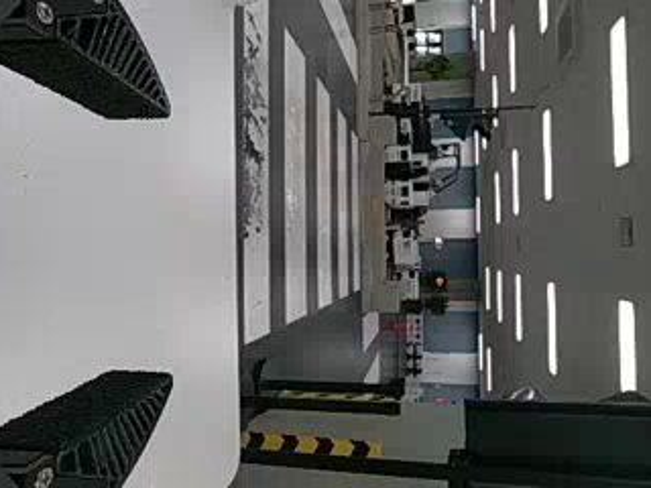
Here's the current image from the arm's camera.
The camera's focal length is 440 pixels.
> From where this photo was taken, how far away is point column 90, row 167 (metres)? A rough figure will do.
0.42 metres
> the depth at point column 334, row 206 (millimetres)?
4931 millimetres
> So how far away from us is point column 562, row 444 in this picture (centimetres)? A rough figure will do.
140 centimetres
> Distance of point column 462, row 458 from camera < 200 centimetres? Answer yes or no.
yes
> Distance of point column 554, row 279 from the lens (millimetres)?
5944 millimetres
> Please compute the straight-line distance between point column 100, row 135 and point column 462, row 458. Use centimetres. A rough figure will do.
149 centimetres
